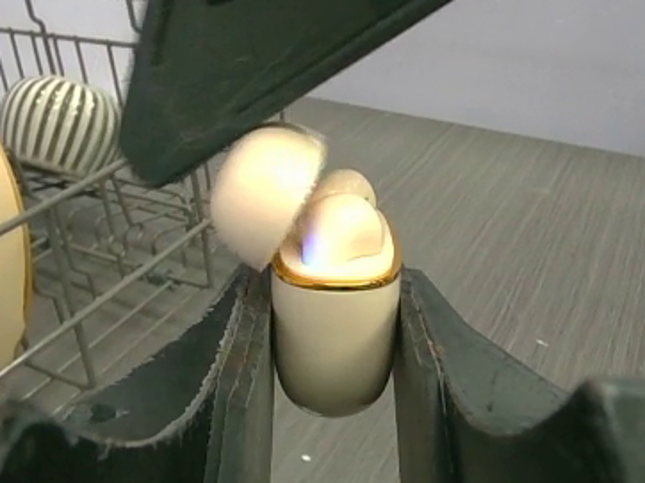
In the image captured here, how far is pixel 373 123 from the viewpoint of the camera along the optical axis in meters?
0.84

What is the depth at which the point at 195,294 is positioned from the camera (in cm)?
54.8

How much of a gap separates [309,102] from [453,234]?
1.217 feet

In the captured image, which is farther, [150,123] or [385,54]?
[385,54]

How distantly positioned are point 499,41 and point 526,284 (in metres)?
0.36

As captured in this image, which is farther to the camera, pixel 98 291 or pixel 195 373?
pixel 98 291

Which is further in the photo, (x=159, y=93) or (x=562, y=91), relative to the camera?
(x=562, y=91)

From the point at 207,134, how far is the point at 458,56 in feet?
2.45

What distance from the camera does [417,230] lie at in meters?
0.62

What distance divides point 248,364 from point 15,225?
0.27 metres

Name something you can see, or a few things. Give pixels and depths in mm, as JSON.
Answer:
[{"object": "lid", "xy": [266, 191], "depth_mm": 116}, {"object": "cream charging case", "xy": [335, 343], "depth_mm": 117}, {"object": "pale rounded earbud", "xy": [348, 227], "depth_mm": 118}]

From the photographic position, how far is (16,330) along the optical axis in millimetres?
358

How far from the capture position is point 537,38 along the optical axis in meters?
0.77

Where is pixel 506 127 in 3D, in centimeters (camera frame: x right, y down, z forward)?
(22.4, -13.9, 83.3)

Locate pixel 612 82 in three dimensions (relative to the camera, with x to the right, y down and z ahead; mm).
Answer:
(320, -175, 748)

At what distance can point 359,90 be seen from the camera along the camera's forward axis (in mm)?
910

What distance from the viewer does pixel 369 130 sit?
81.6 cm

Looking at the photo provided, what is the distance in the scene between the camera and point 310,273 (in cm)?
11.5
